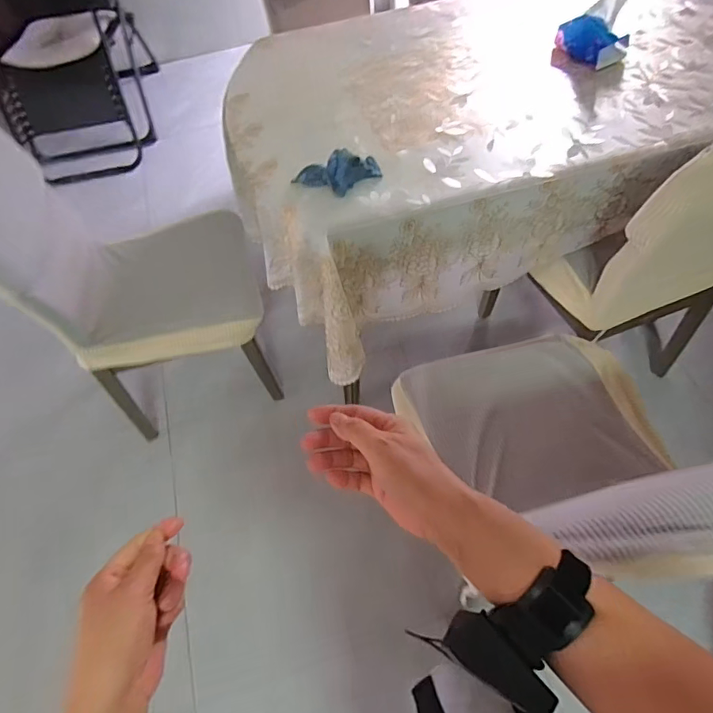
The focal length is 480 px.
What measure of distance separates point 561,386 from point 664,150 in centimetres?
47.9

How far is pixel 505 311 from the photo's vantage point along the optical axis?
5.925 ft

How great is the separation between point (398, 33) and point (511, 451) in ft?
3.385

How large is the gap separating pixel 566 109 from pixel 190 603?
1434 millimetres

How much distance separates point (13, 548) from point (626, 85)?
2124 millimetres

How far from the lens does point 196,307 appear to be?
1.199m

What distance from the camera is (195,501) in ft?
4.505

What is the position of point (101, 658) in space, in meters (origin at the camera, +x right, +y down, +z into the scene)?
(-0.165, 0.195, 0.312)

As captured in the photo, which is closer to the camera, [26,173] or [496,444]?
[496,444]

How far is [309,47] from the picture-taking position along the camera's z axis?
1.177m

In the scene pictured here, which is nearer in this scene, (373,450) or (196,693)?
(373,450)

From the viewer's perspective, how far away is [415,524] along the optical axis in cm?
34.5

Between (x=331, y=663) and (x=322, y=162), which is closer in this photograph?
(x=322, y=162)

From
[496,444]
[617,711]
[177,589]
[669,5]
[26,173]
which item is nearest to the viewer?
[617,711]

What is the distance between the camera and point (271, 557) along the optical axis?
131.3cm

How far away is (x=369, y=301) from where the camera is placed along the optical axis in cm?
105.8

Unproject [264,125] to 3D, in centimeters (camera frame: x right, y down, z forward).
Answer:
(-19.5, -48.8, 102.0)

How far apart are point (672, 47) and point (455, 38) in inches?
18.99

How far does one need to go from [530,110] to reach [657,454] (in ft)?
2.382

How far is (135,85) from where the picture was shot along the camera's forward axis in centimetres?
208.6

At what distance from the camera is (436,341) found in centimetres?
159.5

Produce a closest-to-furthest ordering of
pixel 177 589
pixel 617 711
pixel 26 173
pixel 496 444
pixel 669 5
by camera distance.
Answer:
1. pixel 617 711
2. pixel 177 589
3. pixel 496 444
4. pixel 26 173
5. pixel 669 5

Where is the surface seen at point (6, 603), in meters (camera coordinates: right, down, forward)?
(-1.105, 0.780, 1.526)
